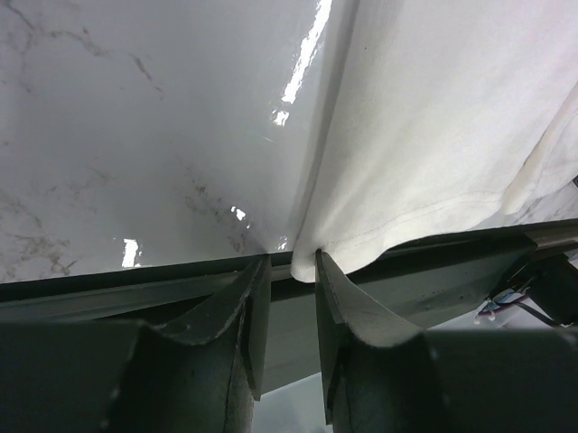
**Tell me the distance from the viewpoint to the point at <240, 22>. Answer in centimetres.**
around 7.5 centimetres

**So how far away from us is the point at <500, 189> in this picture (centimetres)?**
around 21.1 centimetres

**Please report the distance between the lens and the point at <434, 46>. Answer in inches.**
around 4.1 inches

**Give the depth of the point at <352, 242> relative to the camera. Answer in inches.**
around 6.3 inches

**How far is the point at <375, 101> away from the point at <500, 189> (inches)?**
around 5.7 inches

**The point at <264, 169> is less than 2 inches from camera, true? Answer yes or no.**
no

